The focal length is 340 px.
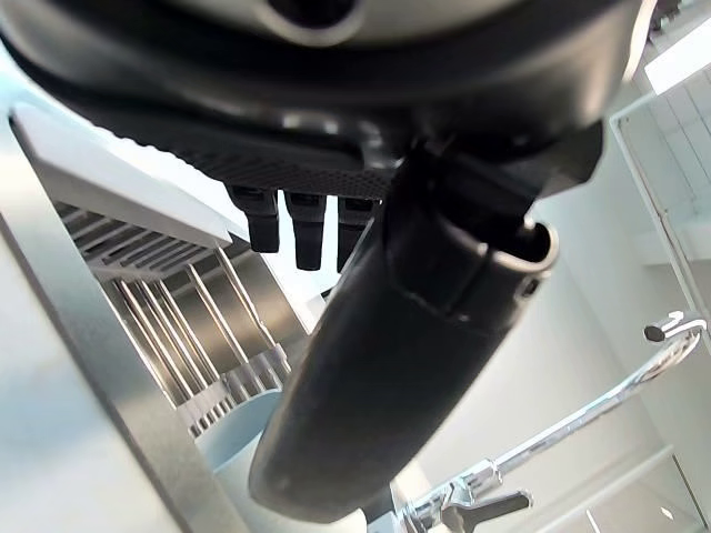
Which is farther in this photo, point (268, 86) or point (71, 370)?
point (71, 370)

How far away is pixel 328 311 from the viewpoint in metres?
0.070

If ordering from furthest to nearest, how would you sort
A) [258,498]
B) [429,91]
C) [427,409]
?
[258,498] → [427,409] → [429,91]

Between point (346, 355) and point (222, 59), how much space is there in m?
0.053

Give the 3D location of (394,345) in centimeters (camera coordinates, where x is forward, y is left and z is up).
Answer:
(6.2, -0.4, -1.2)

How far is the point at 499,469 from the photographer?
0.491 meters

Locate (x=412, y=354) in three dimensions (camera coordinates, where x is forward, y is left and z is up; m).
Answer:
(0.062, -0.008, -0.014)

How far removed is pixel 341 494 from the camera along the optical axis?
0.089 m

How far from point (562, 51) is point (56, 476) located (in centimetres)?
17.2

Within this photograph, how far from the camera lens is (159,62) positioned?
50 millimetres

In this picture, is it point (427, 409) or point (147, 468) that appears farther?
point (147, 468)

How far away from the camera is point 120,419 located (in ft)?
0.461

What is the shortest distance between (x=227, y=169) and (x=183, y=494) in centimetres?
15.1

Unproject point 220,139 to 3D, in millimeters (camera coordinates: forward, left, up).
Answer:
(61, 27, 25)

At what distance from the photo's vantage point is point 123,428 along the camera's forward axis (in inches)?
5.54

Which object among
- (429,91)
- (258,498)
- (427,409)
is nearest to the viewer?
(429,91)

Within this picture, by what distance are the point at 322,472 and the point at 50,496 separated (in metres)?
0.093

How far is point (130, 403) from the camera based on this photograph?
0.491 feet

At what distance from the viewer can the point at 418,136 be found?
56mm

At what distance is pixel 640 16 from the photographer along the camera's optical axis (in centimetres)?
4.6

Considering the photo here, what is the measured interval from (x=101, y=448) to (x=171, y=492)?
0.118ft

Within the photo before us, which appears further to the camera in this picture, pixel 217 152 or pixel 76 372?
pixel 76 372

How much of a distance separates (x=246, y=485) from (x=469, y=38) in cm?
23.8
